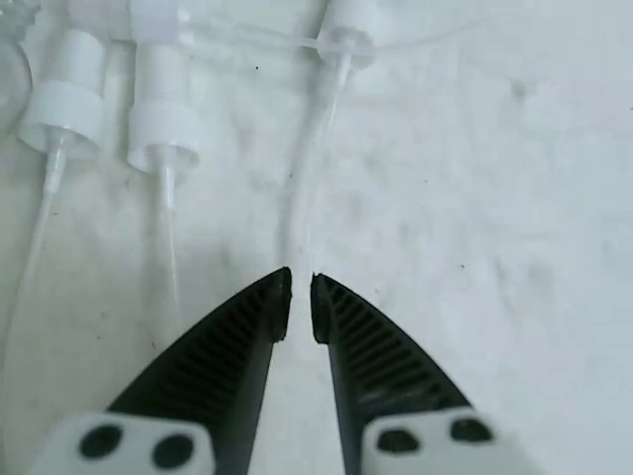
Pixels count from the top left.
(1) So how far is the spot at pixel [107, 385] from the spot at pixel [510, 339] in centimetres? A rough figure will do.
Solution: 15
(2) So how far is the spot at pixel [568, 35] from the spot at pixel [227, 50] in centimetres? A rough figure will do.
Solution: 17
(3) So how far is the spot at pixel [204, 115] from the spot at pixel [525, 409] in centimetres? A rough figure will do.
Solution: 17
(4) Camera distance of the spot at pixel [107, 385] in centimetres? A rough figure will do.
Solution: 15
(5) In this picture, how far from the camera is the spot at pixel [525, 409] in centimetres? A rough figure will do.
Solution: 17
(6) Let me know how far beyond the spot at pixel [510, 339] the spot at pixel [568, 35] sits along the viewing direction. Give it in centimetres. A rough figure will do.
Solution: 5
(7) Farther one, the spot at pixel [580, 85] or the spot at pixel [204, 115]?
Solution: spot at pixel [580, 85]
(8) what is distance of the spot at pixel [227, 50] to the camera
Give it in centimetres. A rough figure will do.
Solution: 18
